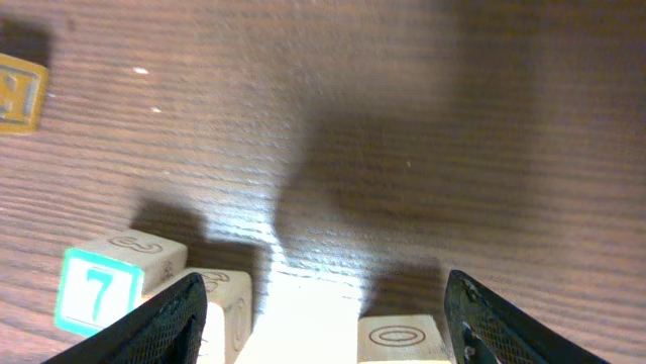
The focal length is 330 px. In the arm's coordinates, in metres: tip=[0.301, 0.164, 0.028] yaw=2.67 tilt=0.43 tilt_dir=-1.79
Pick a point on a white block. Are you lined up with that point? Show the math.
White block: at (400, 339)
Spot straight below the gripper: (330, 265)
Error right in the image ≈ 0.026 m
Error up in the image ≈ -0.023 m
Image right, in the arm's axes = (cos(yaw), sin(yaw)) = (cos(2.67), sin(2.67)) = (-0.891, 0.454)
Image up, in the arm's axes = (-sin(yaw), cos(yaw)) = (-0.454, -0.891)
Move = error right · image right + error up · image up = 0.026 · (-0.891, 0.454) + (-0.023) · (-0.454, -0.891) = (-0.013, 0.032) m
Goal = tip + move = (0.301, 0.164) + (-0.013, 0.032) = (0.288, 0.196) m
Distance to move = √((-0.013)² + 0.032²) = 0.035 m
Lined up (within 0.02 m)? 0.035 ≥ 0.02, so no
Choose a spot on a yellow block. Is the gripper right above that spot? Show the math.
Yellow block: at (23, 75)
Spot straight below the gripper: (330, 265)
Error right in the image ≈ -0.125 m
Error up in the image ≈ 0.076 m
Image right, in the arm's axes = (cos(yaw), sin(yaw)) = (cos(2.67), sin(2.67)) = (-0.891, 0.454)
Image up, in the arm's axes = (-sin(yaw), cos(yaw)) = (-0.454, -0.891)
Move = error right · image right + error up · image up = -0.125 · (-0.891, 0.454) + 0.076 · (-0.454, -0.891) = (0.077, -0.124) m
Goal = tip + move = (0.301, 0.164) + (0.077, -0.124) = (0.378, 0.040) m
Distance to move = √(0.077² + (-0.124)²) = 0.146 m
Lined up (within 0.02 m)? 0.146 ≥ 0.02, so no
